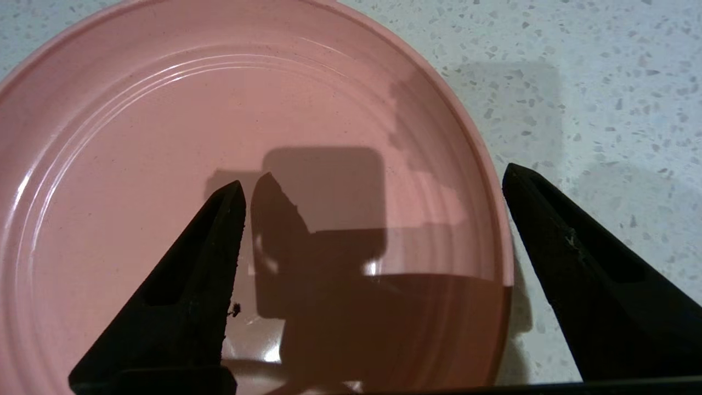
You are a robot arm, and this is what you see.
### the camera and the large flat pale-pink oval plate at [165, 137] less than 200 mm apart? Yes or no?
yes

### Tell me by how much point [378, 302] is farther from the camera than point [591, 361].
Point [378, 302] sits 57 mm further back.

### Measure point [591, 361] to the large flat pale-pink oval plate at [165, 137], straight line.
I get 159 mm.

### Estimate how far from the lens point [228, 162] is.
146 mm or so.

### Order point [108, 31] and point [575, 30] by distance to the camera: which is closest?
Point [108, 31] is nearer.

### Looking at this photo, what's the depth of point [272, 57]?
The camera is 146 mm from point [272, 57].

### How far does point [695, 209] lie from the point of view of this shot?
I'd estimate 138 mm.

